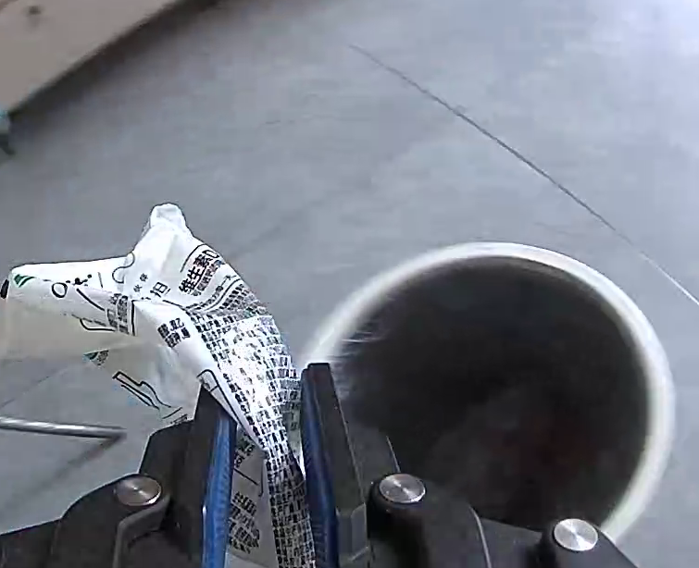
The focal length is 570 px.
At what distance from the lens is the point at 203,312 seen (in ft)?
0.40

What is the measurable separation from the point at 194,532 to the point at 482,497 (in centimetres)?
43.6

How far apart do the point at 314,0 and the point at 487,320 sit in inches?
46.06

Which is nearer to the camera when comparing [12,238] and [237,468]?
[237,468]

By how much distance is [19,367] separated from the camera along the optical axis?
2.816 ft

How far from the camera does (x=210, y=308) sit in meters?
0.12

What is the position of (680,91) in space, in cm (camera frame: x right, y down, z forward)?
(56.5, -30.1, 79.8)

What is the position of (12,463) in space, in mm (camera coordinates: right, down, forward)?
(-508, 293, 741)

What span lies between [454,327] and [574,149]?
49.0 cm

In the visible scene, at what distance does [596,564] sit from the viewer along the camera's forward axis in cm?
6.6

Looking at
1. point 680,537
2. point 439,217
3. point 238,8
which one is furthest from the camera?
point 238,8

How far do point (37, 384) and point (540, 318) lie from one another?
30.78 inches

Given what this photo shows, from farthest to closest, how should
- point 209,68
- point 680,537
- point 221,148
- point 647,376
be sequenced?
1. point 209,68
2. point 221,148
3. point 680,537
4. point 647,376

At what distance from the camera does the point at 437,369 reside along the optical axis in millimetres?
471

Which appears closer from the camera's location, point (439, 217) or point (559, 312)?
point (559, 312)

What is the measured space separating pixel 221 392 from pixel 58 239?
42.98 inches

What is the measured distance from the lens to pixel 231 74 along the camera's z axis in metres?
1.21

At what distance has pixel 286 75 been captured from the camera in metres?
1.14

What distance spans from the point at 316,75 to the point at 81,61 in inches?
31.94

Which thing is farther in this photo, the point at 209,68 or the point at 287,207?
the point at 209,68

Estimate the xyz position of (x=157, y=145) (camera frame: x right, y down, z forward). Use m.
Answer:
(-0.399, -0.290, 1.124)

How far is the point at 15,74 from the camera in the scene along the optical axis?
1.24 m

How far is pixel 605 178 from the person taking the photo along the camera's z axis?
2.454 feet
